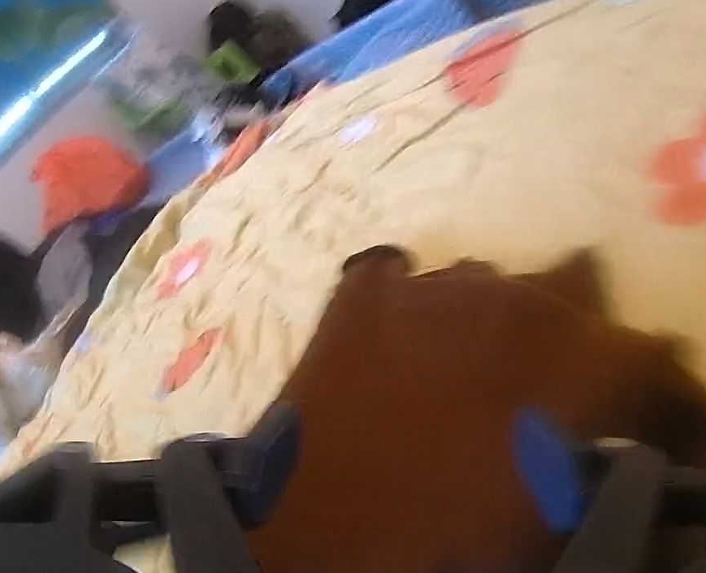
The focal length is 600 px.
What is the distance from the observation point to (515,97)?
48.8 cm

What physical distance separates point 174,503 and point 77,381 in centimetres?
71.4

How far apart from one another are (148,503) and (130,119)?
106.47 inches

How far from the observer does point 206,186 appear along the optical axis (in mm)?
874

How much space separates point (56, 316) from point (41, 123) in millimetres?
1802

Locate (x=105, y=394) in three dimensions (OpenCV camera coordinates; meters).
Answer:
(-0.275, 0.118, 0.626)

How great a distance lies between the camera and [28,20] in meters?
2.263

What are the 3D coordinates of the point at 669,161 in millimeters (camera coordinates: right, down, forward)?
(181, -73, 310)

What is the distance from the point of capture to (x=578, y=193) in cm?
34.7

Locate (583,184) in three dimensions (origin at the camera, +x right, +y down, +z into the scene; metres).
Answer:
(0.140, -0.063, 0.349)

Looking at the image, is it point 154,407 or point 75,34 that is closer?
point 154,407

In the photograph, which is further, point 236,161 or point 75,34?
point 75,34

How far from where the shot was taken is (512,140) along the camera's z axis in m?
0.443

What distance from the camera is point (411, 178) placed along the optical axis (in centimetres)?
50.3

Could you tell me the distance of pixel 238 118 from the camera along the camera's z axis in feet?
3.384

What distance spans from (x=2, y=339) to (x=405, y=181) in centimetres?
73.7

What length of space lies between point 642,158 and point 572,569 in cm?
32.5

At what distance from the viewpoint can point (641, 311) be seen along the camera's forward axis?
25.7 centimetres

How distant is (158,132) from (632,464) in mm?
2613

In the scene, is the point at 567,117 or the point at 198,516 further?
the point at 567,117

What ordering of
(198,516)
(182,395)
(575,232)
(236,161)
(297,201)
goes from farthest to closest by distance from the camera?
(236,161) > (297,201) > (182,395) > (575,232) > (198,516)

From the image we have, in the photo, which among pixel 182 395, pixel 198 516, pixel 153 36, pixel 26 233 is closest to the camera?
pixel 198 516

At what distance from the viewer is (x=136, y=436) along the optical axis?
0.511 m
